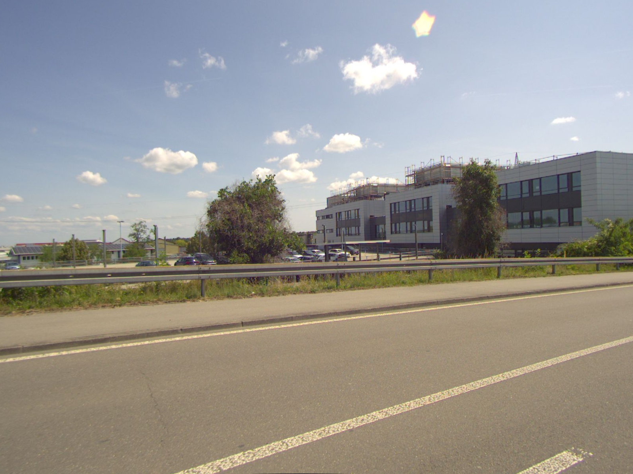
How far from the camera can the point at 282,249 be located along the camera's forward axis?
15329mm

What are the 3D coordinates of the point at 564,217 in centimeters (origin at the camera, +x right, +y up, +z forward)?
(3205, 248, 5189)

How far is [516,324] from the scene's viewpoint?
6933 mm

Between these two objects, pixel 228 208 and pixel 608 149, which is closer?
pixel 228 208

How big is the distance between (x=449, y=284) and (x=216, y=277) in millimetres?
6879

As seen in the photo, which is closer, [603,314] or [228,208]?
[603,314]

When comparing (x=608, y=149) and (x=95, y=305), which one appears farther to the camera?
(x=608, y=149)

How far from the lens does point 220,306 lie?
25.1 feet

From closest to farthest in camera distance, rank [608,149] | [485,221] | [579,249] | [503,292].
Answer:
1. [503,292]
2. [485,221]
3. [579,249]
4. [608,149]

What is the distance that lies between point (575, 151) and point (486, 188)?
38.8m

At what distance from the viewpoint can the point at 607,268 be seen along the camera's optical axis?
1992cm

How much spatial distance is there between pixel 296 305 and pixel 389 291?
322 centimetres

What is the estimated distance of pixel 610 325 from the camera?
693 cm

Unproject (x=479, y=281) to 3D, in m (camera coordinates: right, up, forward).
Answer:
(5.25, -1.40, 12.79)

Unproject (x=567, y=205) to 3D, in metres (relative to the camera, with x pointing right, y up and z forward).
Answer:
(32.25, 3.95, 51.43)

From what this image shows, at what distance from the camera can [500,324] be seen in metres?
6.79

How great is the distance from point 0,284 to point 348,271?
31.5 feet

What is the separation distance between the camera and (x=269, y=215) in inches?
532

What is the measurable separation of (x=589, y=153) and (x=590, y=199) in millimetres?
5432

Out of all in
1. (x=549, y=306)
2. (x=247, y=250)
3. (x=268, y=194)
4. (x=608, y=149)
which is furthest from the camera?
(x=608, y=149)

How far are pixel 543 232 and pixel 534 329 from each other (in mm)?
55051

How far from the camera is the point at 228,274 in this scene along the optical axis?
30.4ft

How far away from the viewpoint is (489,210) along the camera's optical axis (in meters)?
19.6
